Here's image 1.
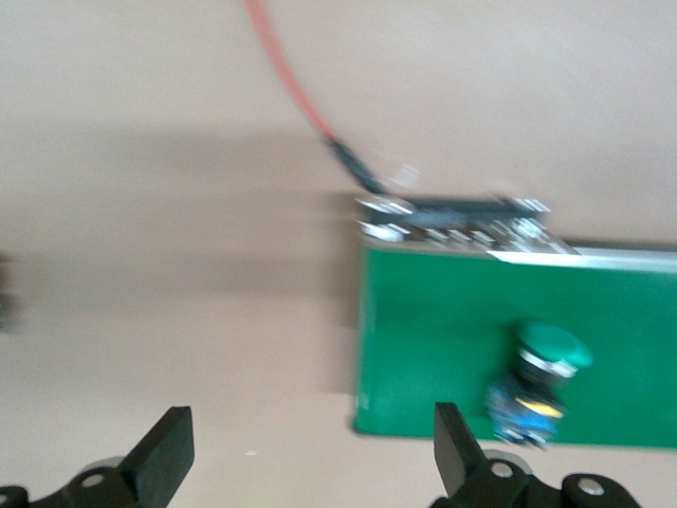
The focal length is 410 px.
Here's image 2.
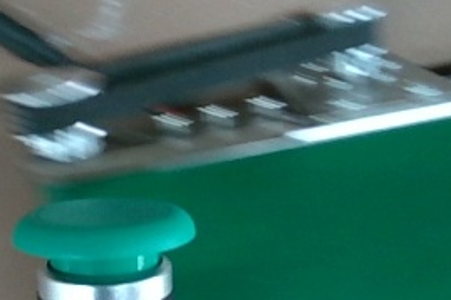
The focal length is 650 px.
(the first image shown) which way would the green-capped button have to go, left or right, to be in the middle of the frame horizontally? left
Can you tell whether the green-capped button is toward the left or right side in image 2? left
